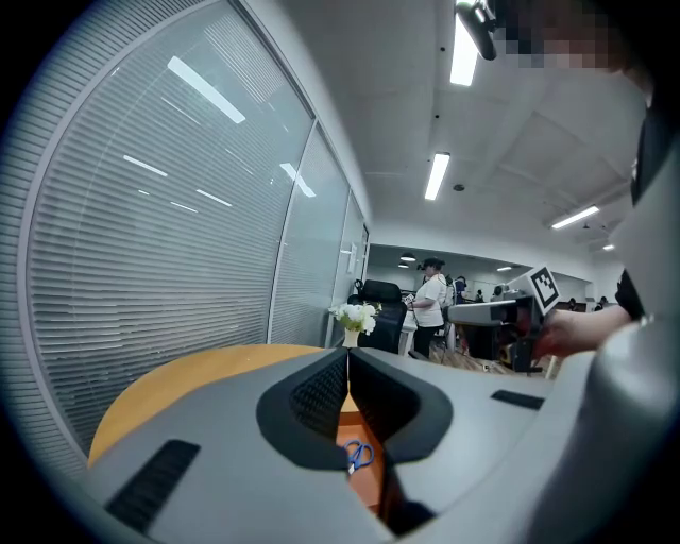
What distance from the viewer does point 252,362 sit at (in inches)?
21.98

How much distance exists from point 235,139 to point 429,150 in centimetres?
330.3

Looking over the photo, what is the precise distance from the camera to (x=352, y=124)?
1751mm

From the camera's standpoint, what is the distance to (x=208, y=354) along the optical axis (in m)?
0.519

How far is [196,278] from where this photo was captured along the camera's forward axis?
50.8 centimetres

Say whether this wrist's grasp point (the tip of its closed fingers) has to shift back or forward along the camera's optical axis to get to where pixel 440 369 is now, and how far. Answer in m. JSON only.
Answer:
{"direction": "back", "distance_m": 0.043}

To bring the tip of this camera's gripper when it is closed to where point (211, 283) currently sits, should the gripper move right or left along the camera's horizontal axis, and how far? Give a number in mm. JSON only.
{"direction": "left", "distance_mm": 566}

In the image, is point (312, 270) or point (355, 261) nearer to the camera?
point (312, 270)

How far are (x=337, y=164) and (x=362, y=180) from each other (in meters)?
1.182

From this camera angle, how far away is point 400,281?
5039mm

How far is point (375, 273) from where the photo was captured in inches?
204.89

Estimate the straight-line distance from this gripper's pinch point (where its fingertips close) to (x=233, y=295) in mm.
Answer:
797

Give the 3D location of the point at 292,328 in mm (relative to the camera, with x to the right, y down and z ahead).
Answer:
(-397, 468, 1228)

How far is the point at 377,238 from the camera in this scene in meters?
4.003

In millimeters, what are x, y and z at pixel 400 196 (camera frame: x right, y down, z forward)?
(1537, -1990, 3866)

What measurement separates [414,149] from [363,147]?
0.896 meters

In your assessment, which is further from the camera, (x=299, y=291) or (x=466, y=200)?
(x=466, y=200)

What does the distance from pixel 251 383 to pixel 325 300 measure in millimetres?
1779

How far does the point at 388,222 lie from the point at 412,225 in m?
0.628

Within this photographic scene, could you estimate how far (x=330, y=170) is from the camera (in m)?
1.453

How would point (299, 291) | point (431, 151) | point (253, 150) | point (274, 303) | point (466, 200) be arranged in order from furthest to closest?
1. point (466, 200)
2. point (431, 151)
3. point (299, 291)
4. point (274, 303)
5. point (253, 150)

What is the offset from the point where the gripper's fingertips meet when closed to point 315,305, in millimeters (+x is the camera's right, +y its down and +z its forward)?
(-275, 290, 1460)

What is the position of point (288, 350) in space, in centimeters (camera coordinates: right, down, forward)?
(-26.9, 39.9, 74.1)

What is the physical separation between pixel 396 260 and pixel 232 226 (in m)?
5.007

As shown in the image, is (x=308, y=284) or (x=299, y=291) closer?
(x=299, y=291)

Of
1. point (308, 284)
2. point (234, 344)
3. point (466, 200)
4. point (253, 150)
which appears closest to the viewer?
point (253, 150)

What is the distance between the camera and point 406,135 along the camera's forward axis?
200.2cm
